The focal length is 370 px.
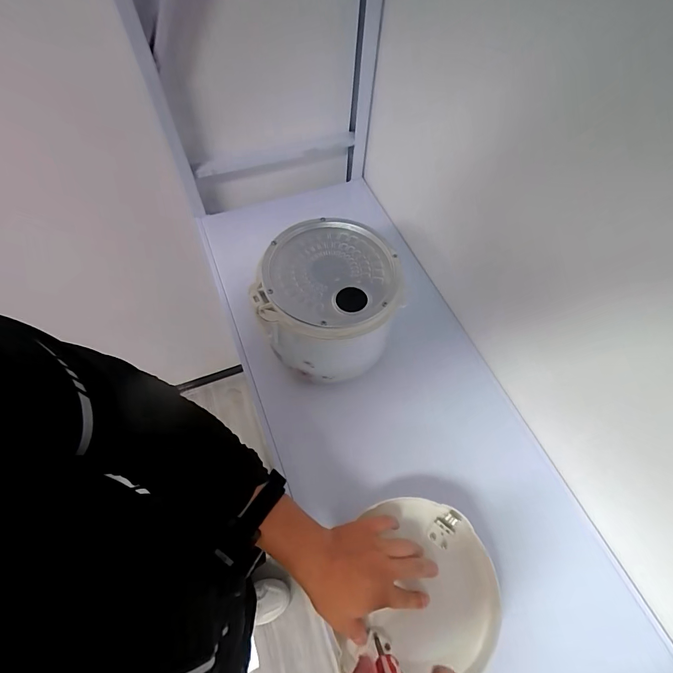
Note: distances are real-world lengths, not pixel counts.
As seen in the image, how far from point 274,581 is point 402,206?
1299 millimetres

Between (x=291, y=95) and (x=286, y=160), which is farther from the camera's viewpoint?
(x=286, y=160)

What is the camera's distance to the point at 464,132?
32.34 inches

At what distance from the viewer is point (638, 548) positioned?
53.7 cm

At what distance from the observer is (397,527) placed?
477mm

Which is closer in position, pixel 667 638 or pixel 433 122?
pixel 667 638

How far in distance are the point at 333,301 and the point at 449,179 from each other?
2.169 ft

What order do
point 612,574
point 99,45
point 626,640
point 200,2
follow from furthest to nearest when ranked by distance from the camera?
point 99,45, point 612,574, point 626,640, point 200,2

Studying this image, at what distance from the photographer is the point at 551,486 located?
594 mm

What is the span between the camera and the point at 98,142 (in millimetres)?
778

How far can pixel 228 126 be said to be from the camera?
787 mm

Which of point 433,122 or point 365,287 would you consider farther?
point 433,122

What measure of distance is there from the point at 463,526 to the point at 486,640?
0.402 ft

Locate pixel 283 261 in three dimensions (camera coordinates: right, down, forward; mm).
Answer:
(-77, -108, 528)

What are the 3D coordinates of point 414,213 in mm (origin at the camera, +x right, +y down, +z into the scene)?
(219, -345, 1025)

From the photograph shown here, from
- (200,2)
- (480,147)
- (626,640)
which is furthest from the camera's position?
(480,147)

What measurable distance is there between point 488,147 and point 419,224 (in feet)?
0.860

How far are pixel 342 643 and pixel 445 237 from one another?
0.964m

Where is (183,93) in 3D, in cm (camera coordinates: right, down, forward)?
(-31.7, -50.3, 75.9)

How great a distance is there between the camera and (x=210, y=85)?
2.211 feet

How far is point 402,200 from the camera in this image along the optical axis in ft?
3.247

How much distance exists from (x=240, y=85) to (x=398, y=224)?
0.562 m

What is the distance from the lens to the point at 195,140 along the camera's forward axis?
0.893 meters
